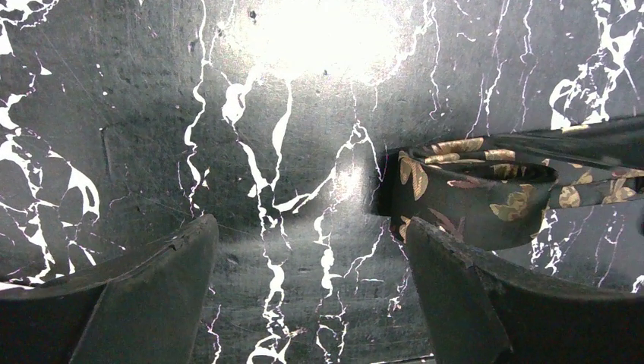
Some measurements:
Need depth of point (x=176, y=68) from the camera. [cm]
16.1 centimetres

How far back from the lens is point (x=617, y=61), in cm?
22.5 centimetres

distance from camera to point (x=281, y=43), in cm?
17.0 centimetres

how far point (x=281, y=43) from point (x=176, y=68)
[cm]
5.4 centimetres

Distance from camera: which is greater, point (x=356, y=14) or point (x=336, y=224)?
Point (x=336, y=224)

Would you say point (x=604, y=227) sits under 60 centimetres away from the camera? Yes or no?
Yes

Would point (x=419, y=221) be more than 25 centimetres from the camera in this shot? Yes or no?
No

